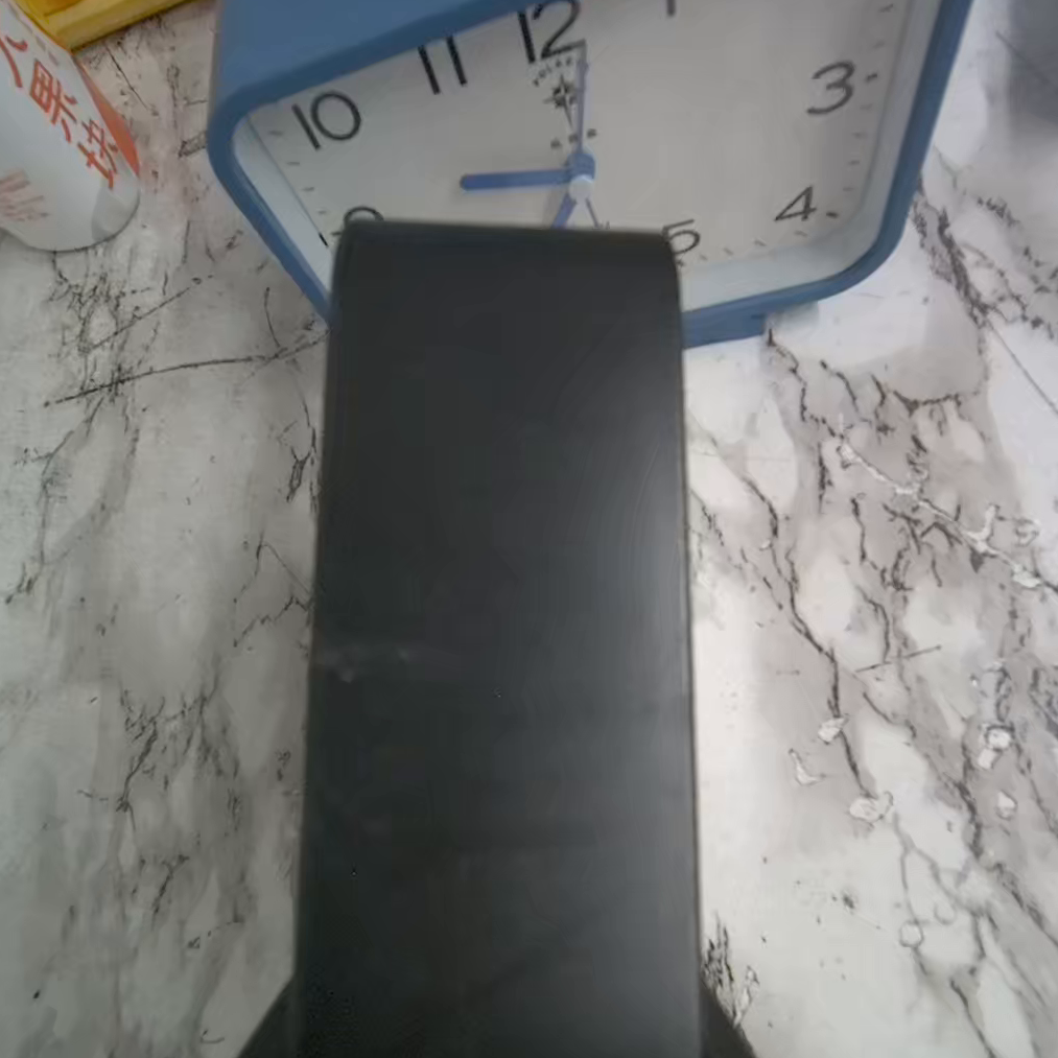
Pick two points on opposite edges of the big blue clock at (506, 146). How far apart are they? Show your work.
Real span ~ 14.7 cm
Endpoints: (208, 146), (927, 146)
Apparent span = 927 - 208 = 719 px
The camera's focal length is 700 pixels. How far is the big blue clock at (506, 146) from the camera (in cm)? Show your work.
Depth = focal length * real span / apparent span = 700 * 14.7 / 719 = 14.3 cm
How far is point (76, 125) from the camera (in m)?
0.245
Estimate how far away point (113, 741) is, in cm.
23.0
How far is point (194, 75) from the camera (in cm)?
27.6
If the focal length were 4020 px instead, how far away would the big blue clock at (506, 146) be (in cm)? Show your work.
Depth = focal length * real span / apparent span = 4020 * 14.7 / 719 = 82.2 cm
